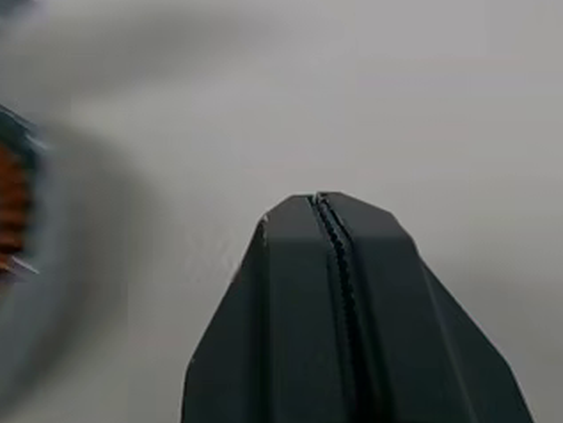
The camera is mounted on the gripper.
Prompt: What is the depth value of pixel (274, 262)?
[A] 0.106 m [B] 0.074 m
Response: [B]

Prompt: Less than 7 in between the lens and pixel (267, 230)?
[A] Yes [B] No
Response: [A]

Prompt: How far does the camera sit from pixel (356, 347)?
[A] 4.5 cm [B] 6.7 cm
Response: [B]

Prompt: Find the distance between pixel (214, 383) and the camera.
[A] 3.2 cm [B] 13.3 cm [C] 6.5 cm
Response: [C]

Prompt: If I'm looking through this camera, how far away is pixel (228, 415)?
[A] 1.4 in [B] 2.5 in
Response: [B]

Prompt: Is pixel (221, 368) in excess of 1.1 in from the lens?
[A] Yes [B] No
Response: [A]

